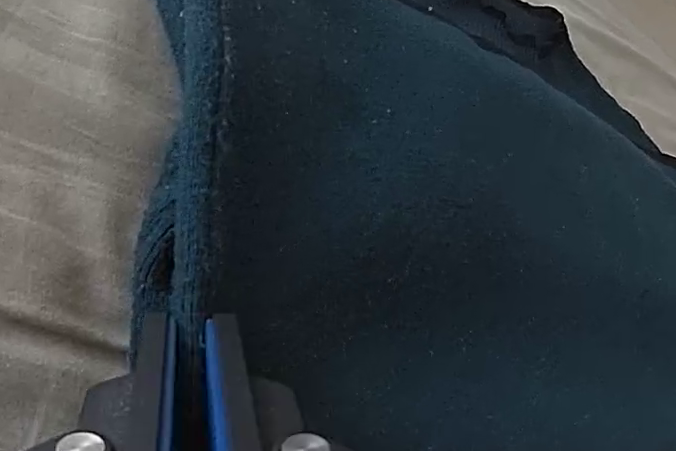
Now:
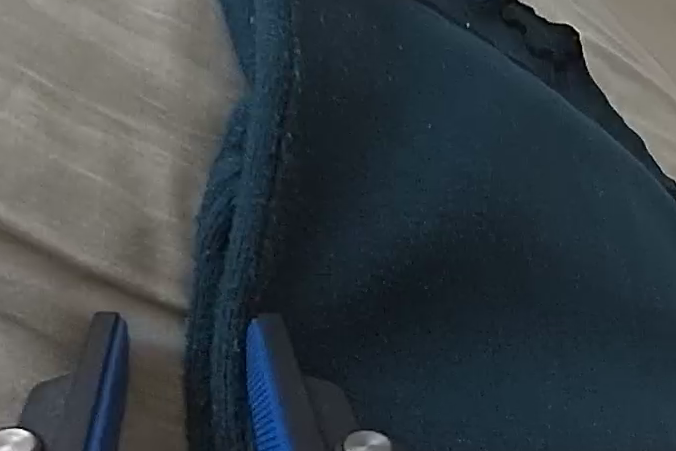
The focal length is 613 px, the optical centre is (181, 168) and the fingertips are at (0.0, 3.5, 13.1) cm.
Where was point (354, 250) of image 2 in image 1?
[307, 242]
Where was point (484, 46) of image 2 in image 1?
[448, 28]
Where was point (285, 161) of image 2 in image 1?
[223, 149]
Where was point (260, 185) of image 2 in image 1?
[200, 175]
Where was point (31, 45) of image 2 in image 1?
out of view
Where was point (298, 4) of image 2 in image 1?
out of view
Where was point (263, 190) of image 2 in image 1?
[204, 179]
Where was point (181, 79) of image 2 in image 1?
[117, 105]
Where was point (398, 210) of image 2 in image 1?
[352, 199]
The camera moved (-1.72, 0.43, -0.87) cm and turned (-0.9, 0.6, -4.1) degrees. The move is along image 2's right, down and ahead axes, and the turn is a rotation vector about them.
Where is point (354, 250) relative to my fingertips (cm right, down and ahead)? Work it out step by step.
In image 1: (307, 242)
Lens distortion: small
Without the rotation = (307, 242) rotated by (0.9, -0.6, 4.1) degrees = (295, 241)
Disparity in x = 295 − 354 = -59 px
Pixels from centre = 295 − 181 = 114 px
Depth = (focal length × move right − pixels from centre × move ahead) ÷ disparity = (613 × (-1.72) − 114 × (-0.87)) ÷ (-59) = (-1054.36 − (-99.18)) ÷ (-59) = -955.18 ÷ (-59) = 16.2 cm
Right of the camera ≈ 4.7 cm
Down from the camera ≈ 2.2 cm
From the fingertips = (right, down, depth) − fingertips = (4.7, 2.2, 16.2) − (0.0, 3.5, 13.1) = (4.7, -1.3, 3.1) cm
Would the fingertips close on that exact spot? no
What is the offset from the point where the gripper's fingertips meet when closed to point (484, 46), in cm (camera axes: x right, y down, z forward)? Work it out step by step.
In image 1: (448, 28)
Lens distortion: too large to triangulate
Estimated depth ≈ 26.9 cm
Right of the camera ≈ 14.8 cm
Down from the camera ≈ -5.9 cm
From the fingertips = (right, down, depth) − fingertips = (14.8, -5.9, 26.9) − (0.0, 3.5, 13.1) = (14.8, -9.4, 13.8) cm
Would the fingertips close on that exact spot? no
